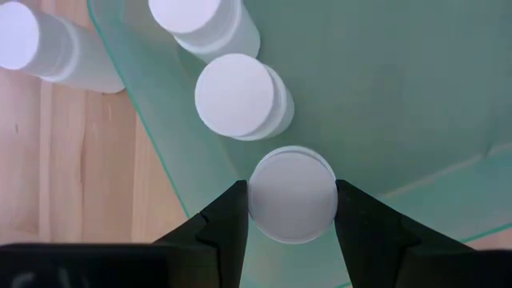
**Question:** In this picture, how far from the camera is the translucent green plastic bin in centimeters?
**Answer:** 15.9 centimeters

